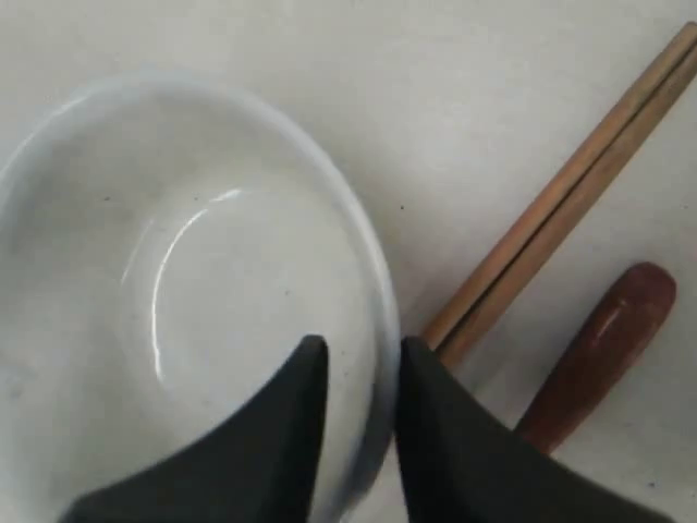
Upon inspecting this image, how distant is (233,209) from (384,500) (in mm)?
103

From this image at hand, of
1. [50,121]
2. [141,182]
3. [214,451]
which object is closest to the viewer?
[214,451]

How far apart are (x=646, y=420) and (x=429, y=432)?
9.6 cm

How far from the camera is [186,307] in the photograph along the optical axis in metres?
0.173

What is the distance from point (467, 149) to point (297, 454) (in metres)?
0.108

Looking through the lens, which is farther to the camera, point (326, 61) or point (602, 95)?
point (326, 61)

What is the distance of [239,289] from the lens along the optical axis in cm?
16.8

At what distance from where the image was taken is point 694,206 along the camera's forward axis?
145 millimetres

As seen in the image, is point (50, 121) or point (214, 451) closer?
point (214, 451)

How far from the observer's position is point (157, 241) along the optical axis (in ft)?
0.562

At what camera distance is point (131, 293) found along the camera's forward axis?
17.3cm

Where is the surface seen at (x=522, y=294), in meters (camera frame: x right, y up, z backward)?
(0.051, -0.016, -0.158)

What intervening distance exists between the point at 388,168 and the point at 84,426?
118mm

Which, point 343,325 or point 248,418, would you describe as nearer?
point 248,418

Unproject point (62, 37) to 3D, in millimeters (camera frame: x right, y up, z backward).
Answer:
(-106, 76, -203)

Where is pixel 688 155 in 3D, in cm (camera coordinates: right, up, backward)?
(9.1, 2.3, -14.5)

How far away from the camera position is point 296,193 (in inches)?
6.25

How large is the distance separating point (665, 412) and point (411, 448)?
0.088 meters

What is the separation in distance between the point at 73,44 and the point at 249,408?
0.579 ft

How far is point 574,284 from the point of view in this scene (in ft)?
0.505

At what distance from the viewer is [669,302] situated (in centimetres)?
14.1

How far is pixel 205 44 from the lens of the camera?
185 millimetres

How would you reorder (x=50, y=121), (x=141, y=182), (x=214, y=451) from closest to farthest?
(x=214, y=451)
(x=50, y=121)
(x=141, y=182)
